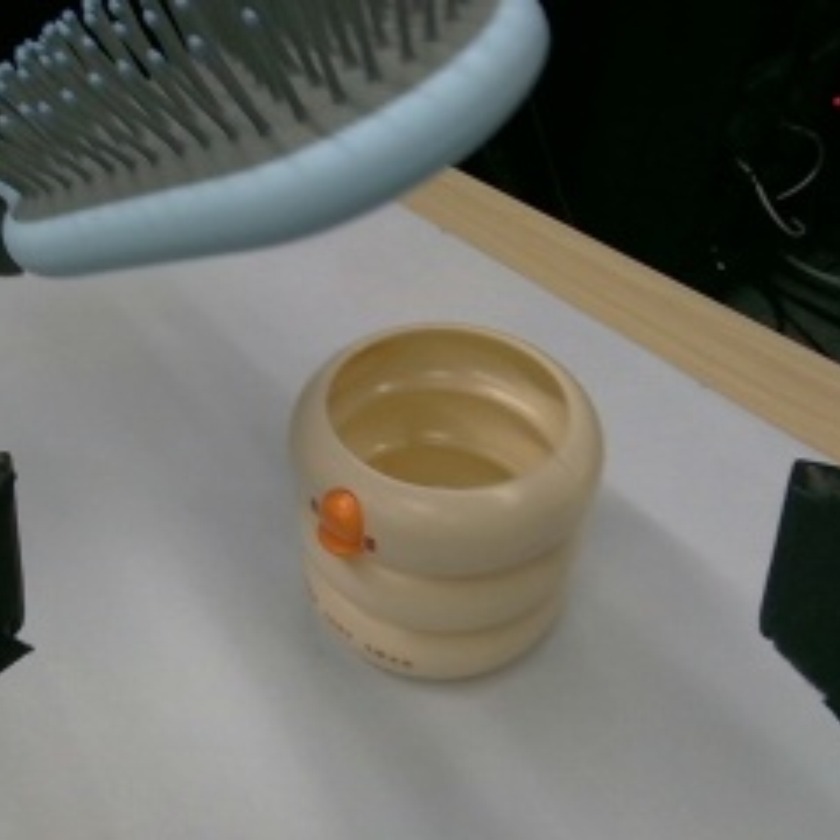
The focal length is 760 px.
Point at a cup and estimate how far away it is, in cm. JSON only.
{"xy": [442, 502], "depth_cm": 21.9}
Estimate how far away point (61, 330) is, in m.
0.45
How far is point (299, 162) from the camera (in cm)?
10.6
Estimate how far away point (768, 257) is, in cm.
156.5
